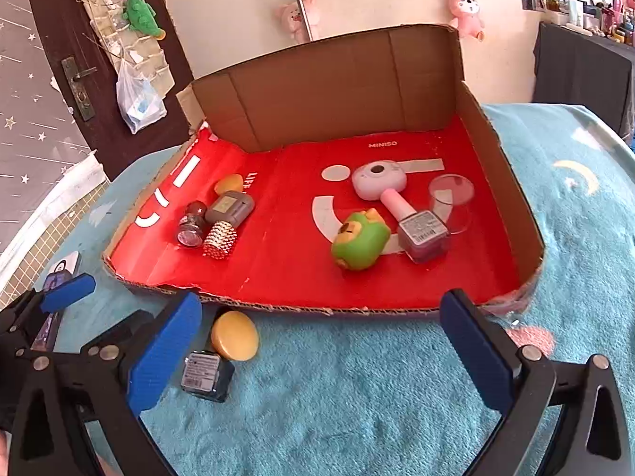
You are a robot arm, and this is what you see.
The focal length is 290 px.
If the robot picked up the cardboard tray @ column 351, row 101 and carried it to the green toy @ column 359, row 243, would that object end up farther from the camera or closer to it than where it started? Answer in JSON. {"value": "closer"}
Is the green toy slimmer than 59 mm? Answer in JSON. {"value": true}
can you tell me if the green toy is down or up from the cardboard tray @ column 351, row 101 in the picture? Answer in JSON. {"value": "down"}
